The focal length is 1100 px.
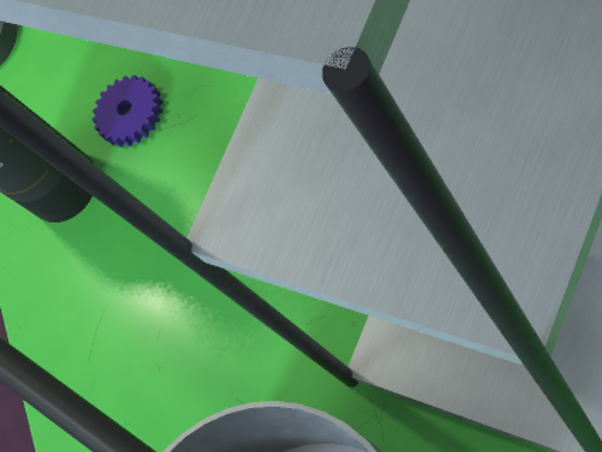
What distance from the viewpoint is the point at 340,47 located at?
0.720 ft

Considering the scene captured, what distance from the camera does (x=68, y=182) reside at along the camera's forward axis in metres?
0.791

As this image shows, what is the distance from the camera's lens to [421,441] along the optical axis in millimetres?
659

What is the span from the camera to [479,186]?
0.445 metres

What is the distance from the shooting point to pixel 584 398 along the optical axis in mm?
620

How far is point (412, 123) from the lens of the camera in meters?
0.467

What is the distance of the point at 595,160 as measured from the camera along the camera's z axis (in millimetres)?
431
